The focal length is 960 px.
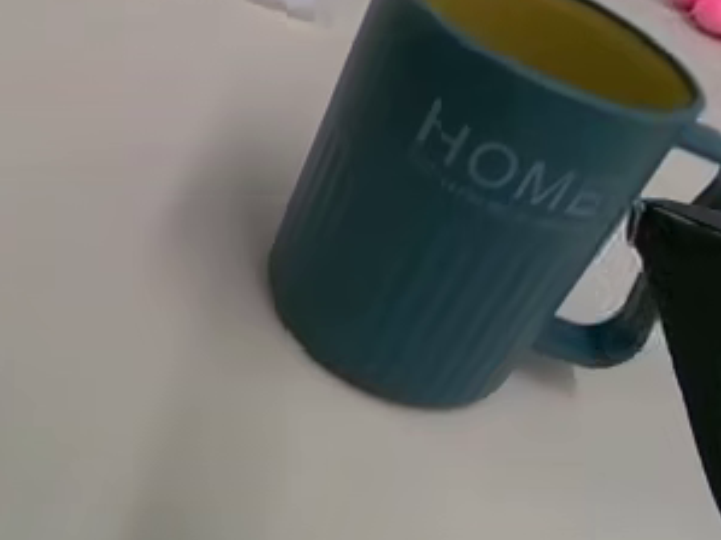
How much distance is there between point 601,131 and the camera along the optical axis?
189mm

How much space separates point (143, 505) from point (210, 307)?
0.204 ft

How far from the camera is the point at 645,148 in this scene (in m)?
0.20

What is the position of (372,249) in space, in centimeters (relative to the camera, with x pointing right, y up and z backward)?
(0.3, 0.5, -22.0)

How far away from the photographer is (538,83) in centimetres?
18.3

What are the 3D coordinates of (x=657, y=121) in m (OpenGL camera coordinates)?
(0.058, 0.030, -0.192)

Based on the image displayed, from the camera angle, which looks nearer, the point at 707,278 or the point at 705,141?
the point at 707,278

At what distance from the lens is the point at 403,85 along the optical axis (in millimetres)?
199

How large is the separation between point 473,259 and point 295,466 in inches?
2.36

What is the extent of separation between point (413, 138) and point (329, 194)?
0.107 feet

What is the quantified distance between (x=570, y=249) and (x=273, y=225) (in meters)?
0.10

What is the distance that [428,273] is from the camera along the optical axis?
0.707 ft

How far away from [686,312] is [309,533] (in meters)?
0.12

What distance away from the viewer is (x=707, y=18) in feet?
2.17

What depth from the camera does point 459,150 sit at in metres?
0.20

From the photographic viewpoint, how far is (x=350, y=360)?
0.24 meters

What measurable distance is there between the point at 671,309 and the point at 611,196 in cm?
10.6

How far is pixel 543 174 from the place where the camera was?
7.67 inches

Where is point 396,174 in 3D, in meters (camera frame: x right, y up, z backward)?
(0.008, 0.021, -0.207)

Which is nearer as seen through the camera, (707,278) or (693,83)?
(707,278)
